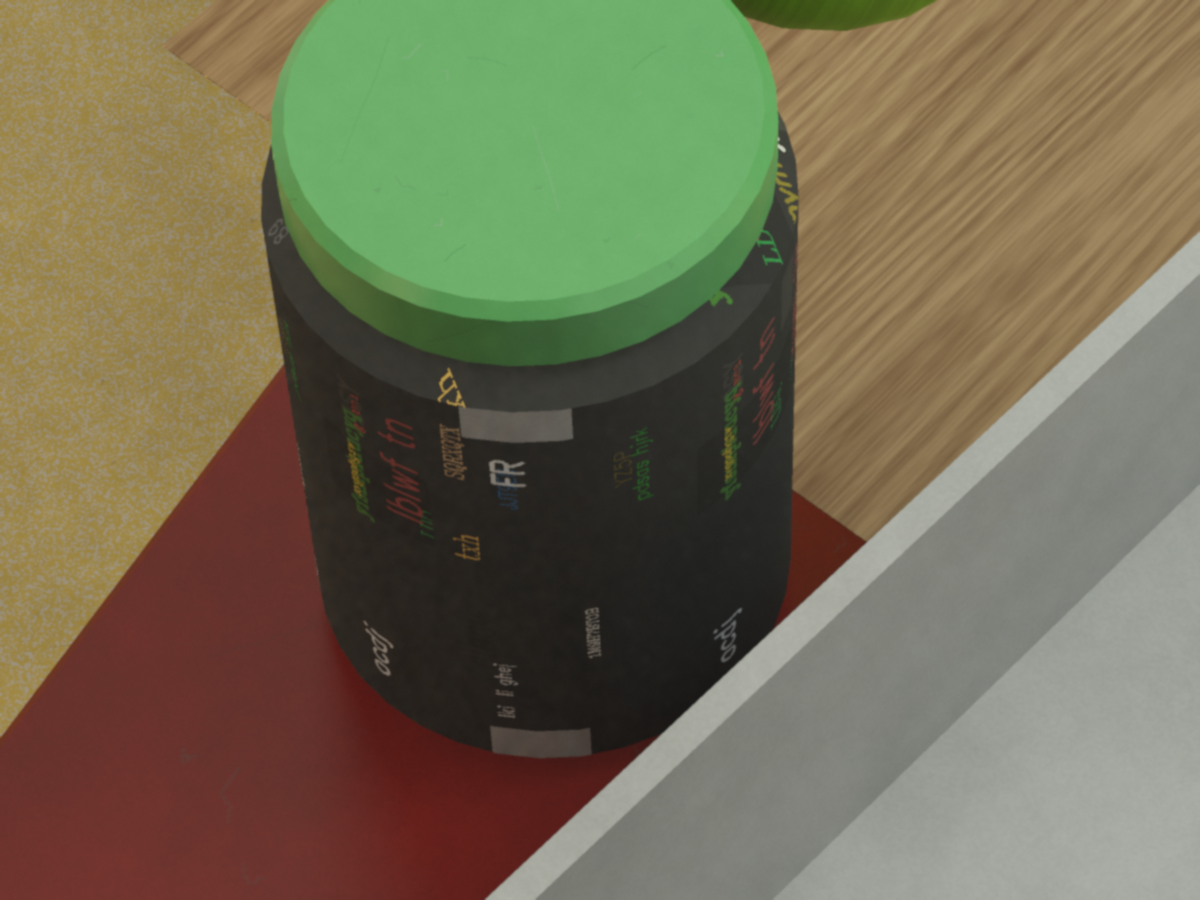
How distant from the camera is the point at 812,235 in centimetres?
73.5

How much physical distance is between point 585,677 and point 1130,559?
0.103 meters

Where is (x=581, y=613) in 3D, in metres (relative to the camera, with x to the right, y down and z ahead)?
(-0.003, 0.025, 0.633)

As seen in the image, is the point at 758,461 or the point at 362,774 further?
the point at 362,774

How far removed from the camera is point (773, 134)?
23.22 inches

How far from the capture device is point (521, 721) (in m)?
0.661

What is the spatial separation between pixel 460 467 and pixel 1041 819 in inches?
4.97

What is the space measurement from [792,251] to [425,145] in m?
0.058

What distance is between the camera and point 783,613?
0.692m

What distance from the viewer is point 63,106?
160.8cm

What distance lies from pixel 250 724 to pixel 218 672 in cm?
1.2

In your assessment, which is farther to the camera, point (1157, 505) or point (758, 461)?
point (1157, 505)

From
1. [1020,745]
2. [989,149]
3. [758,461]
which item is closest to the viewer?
[758,461]

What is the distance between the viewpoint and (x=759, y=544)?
652 millimetres

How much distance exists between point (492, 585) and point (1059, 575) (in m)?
0.102

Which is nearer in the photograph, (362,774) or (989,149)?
(362,774)

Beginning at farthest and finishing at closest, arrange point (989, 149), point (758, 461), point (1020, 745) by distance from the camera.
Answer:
point (989, 149)
point (1020, 745)
point (758, 461)

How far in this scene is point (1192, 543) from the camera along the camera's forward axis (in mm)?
693

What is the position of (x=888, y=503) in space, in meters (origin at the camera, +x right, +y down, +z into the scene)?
(0.050, 0.009, 0.703)

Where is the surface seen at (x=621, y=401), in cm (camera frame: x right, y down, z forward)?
(0.3, -0.7, 58.8)

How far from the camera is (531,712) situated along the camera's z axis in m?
0.658

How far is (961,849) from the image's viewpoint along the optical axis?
66.2 cm

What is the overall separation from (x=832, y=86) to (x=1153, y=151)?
60 mm
